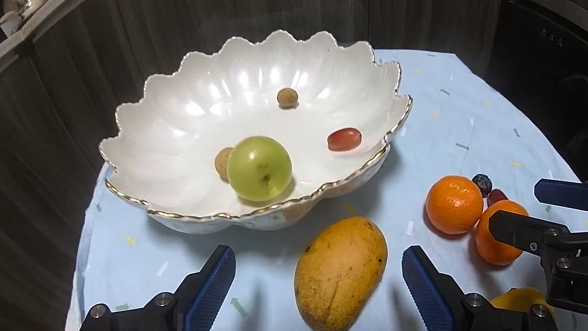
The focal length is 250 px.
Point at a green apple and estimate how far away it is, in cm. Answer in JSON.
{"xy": [257, 163], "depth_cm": 16.7}
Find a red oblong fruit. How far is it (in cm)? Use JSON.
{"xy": [344, 139], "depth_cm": 21.8}
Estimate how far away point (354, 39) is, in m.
0.560
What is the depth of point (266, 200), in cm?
18.1
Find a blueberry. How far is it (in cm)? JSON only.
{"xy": [482, 180], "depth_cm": 19.0}
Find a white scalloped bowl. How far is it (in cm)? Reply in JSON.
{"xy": [221, 98], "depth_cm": 29.2}
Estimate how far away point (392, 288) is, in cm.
15.2
